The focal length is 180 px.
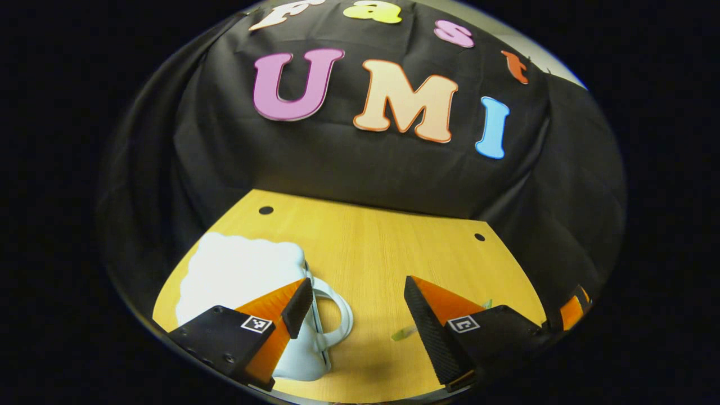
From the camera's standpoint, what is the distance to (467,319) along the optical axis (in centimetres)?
6.5

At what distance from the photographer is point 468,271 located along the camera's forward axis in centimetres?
43.1

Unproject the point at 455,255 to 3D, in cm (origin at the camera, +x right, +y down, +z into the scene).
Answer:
(30.1, 17.7, 49.3)

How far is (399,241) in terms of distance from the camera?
52.6cm

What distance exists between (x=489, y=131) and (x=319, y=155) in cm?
61.7

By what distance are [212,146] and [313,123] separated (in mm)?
434

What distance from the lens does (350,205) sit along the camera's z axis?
66.6 cm

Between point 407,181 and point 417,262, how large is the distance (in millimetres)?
310

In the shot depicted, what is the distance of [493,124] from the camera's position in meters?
0.46

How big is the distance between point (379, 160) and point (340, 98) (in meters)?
0.25

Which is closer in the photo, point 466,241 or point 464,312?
point 464,312

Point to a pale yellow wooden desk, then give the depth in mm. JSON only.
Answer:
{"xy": [372, 247], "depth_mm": 484}

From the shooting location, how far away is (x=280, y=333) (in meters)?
0.07

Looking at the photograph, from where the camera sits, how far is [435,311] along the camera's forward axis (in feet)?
0.28

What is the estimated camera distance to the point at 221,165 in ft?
1.78

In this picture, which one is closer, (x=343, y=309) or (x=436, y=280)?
(x=343, y=309)

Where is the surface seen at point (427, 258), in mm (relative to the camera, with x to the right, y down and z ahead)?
(194, 172, 471)

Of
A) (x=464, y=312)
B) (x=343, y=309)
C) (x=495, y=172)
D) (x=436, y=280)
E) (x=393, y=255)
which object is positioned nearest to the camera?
(x=464, y=312)
